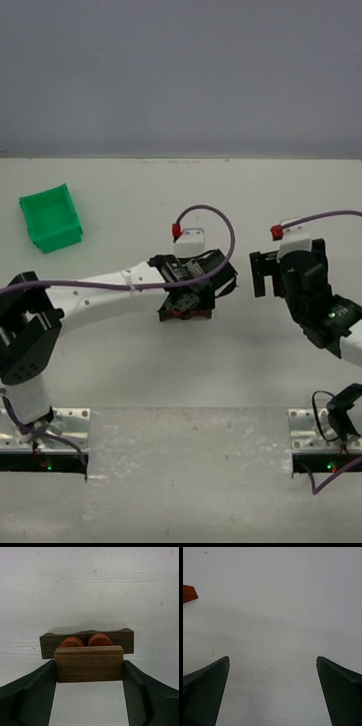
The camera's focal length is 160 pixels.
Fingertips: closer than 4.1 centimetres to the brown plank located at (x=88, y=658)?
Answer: Yes.
